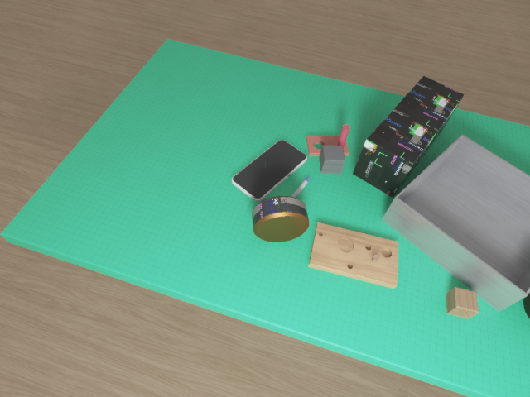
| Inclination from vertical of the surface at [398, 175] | 0 degrees |
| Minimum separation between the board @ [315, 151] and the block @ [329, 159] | 5 mm |
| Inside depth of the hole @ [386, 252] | 7 mm |
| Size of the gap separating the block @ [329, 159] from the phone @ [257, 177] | 23 mm |
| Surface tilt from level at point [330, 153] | 0 degrees |
